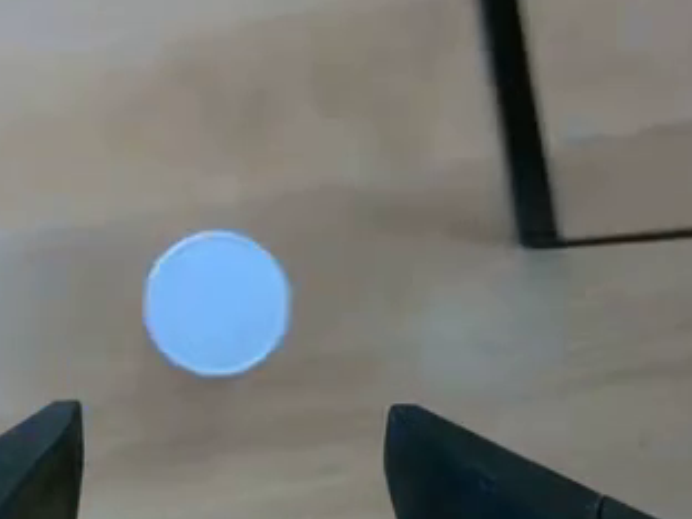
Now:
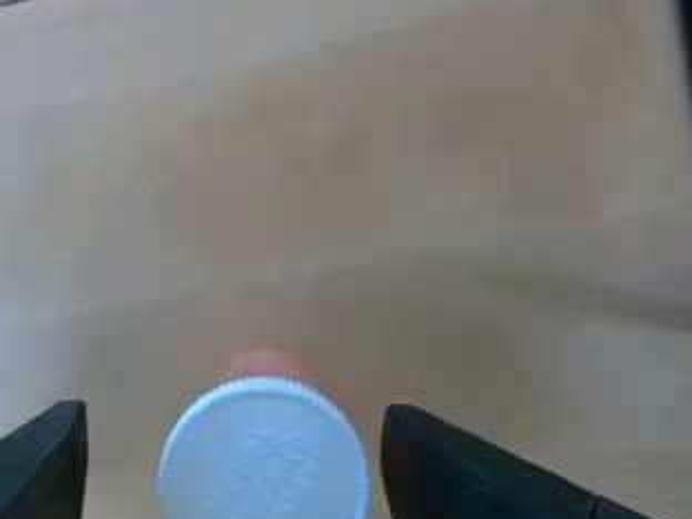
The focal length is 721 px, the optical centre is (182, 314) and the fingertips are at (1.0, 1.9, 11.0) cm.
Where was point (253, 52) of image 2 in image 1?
[182, 26]
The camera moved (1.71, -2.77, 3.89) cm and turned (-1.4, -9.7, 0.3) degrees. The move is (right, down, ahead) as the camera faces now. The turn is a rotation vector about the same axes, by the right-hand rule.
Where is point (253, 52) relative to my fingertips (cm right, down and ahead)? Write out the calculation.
Match in image 1: (182, 26)
Lens distortion: small
Without the rotation = (182, 26) rotated by (1.4, 9.7, -0.3) degrees = (304, 1)
Disparity in x = 304 - 253 = 51 px
Pixels from centre = 304 - 182 = 122 px
Depth = (focal length × move right - pixels from centre × move ahead) / disparity = (721 × 1.71 - 122 × 3.89) / 51 = (1232.91 - 474.58) / 51 = 758.33 / 51 = 14.9 cm
Right of the camera = (x - centre x) × depth / focal length = (253 - 182) × 14.9 / 721 = 1.5 cm
Down from the camera = (y - centre y) × depth / focal length = (52 - 314) × 14.9 / 721 = -5.4 cm
From the fingertips = (right, down, depth) - fingertips = (1.5, -5.4, 14.9) - (1.0, 1.9, 11.0) = (0.5, -7.3, 3.9) cm
Between the fingers? no
